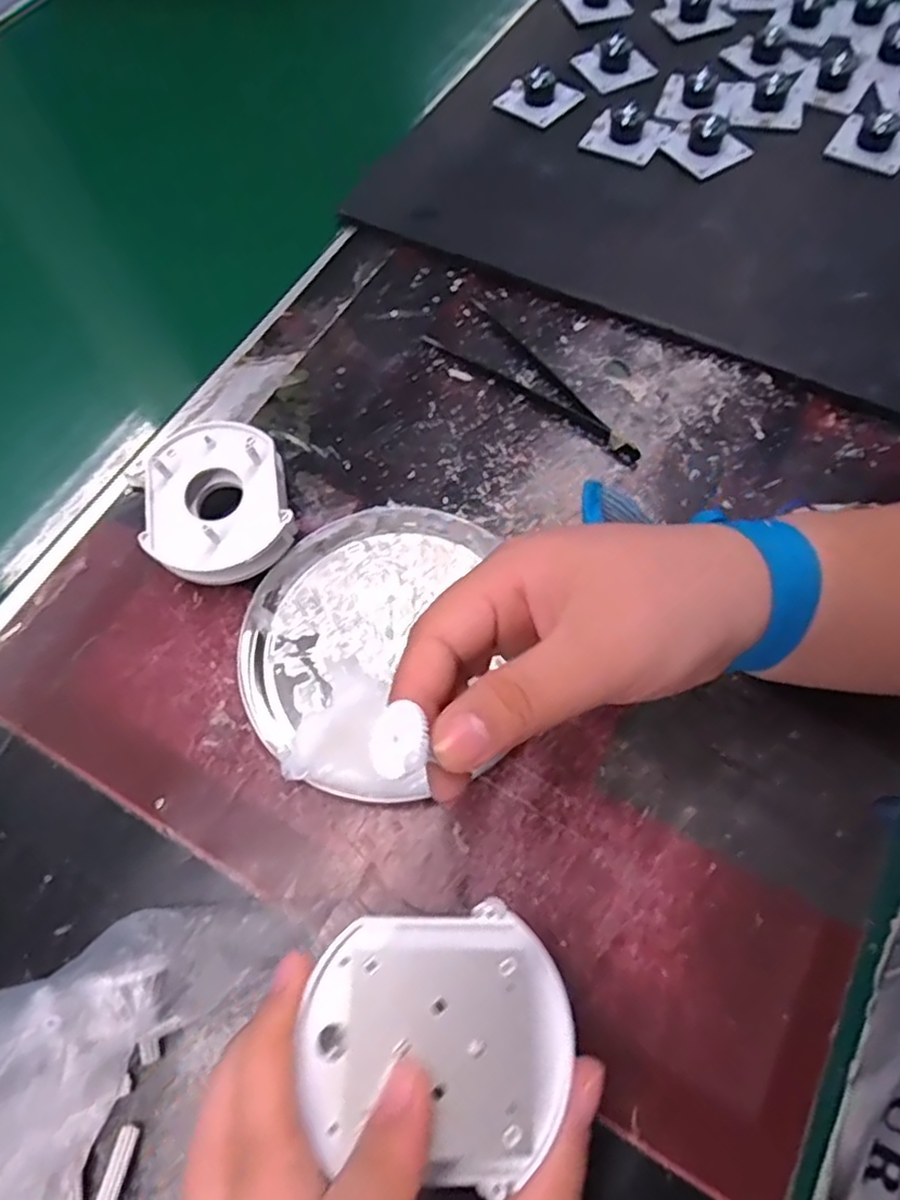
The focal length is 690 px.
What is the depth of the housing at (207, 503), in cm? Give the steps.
Edge pixels: (216, 421), (216, 586)
Actual span across the line of sight ≈ 7.5 cm
Span in pixels = 586 - 421 = 165 px
Distance = focal length * actual span / span in pixels = 690 * 7.5 / 165 = 31.4 cm
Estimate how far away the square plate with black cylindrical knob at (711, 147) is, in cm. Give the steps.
Edge pixels: (673, 162), (726, 119)
Actual span across the line of sight ≈ 4.1 cm
Span in pixels = sqrt((726 - 673)^2 + (162 - 119)^2) = 68 px
Distance = focal length * actual span / span in pixels = 690 * 4.1 / 68 = 41.6 cm
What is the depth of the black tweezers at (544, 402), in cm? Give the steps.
Edge pixels: (456, 317), (636, 465)
Actual span across the line of sight ≈ 12.0 cm
Span in pixels = sqrt((636 - 456)^2 + (465 - 317)^2) = 233 px
Distance = focal length * actual span / span in pixels = 690 * 12.0 / 233 = 35.5 cm
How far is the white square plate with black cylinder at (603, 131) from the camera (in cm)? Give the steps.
Edge pixels: (595, 119), (653, 156)
Actual span across the line of sight ≈ 4.3 cm
Span in pixels = sqrt((653 - 595)^2 + (156 - 119)^2) = 69 px
Distance = focal length * actual span / span in pixels = 690 * 4.3 / 69 = 43.0 cm
